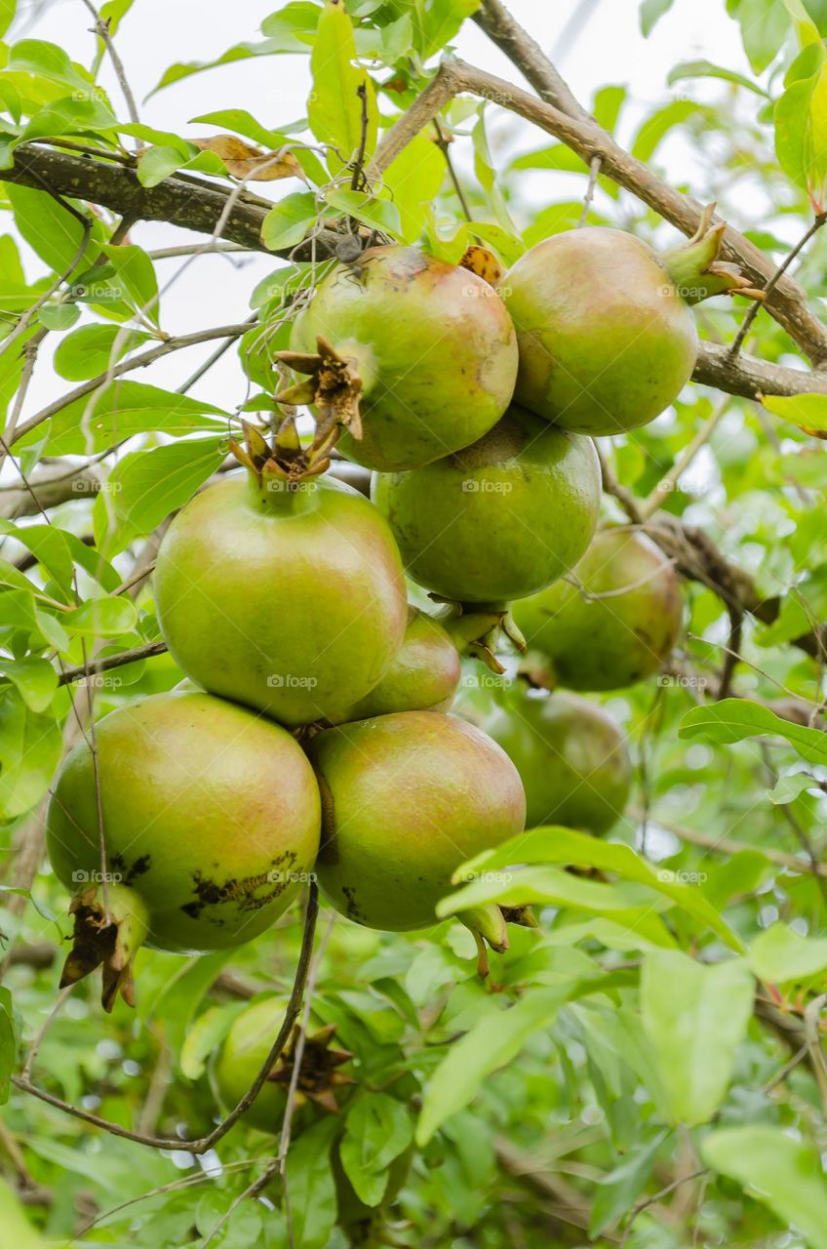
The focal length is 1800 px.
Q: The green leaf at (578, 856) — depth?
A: 42.0 centimeters
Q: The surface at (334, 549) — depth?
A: 52.0 centimeters
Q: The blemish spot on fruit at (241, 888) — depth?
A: 51.7 centimeters
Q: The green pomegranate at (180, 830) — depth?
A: 51.0 centimeters
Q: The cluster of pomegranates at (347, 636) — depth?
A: 52.3 centimeters
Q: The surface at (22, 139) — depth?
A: 57.4 centimeters
